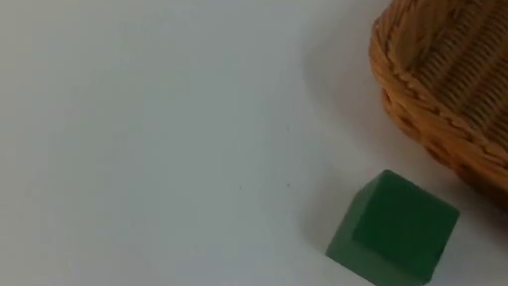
1. How wide is the green cube from the gripper's point of view? Use inches.
2.5 inches
2. What's the camera's distance to the green cube? Use inches.
13.5 inches
